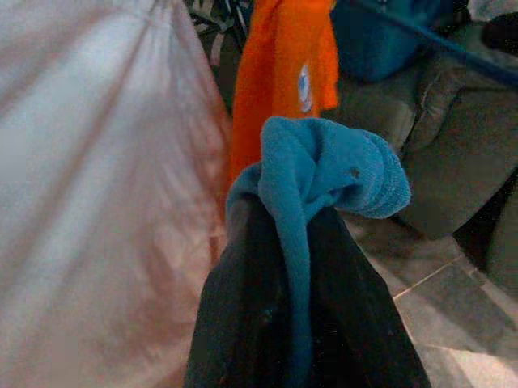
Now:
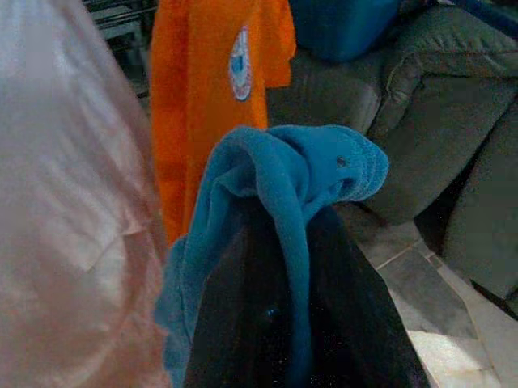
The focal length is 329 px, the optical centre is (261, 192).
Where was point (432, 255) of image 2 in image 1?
[475, 270]
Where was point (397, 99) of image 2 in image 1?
[433, 114]
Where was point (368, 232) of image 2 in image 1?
[406, 247]
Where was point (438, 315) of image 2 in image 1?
[484, 334]
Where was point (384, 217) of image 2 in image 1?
[422, 231]
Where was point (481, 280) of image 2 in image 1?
out of view
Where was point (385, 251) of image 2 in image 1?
[424, 267]
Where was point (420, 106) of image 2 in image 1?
[457, 120]
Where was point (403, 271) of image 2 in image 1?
[444, 287]
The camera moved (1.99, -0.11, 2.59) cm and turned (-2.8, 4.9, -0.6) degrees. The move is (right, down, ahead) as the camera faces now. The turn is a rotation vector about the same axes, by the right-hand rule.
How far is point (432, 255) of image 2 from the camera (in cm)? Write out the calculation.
Match in image 1: (475, 270)
Lens distortion: small
Without the rotation = (475, 270) rotated by (2.8, -4.9, 0.6) degrees = (434, 252)
Disparity in y = 252 - 255 = -3 px, too small to triangulate
Depth ~ 88.6 cm
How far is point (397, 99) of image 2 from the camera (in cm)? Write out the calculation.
Match in image 1: (433, 114)
Lens distortion: small
Without the rotation = (433, 114) rotated by (2.8, -4.9, 0.6) degrees = (401, 102)
Disparity in x = 401 - 397 = 4 px, too small to triangulate
Depth ~ 64.7 cm
